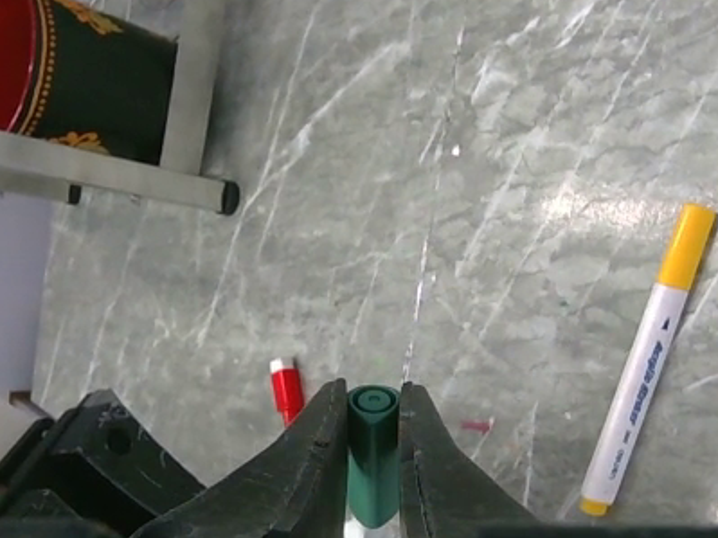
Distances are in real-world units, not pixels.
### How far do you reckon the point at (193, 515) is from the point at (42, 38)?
approximately 38.7 cm

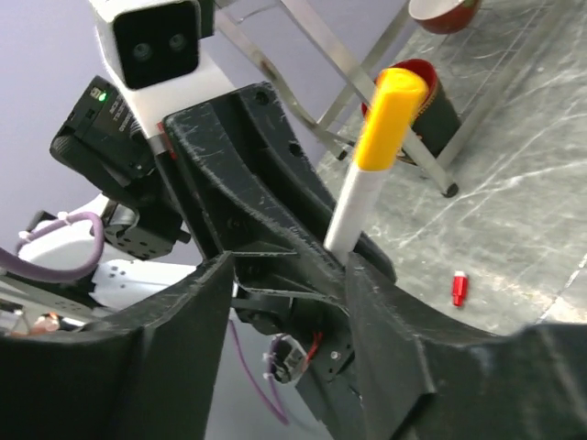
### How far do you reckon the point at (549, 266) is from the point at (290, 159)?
approximately 33.2 cm

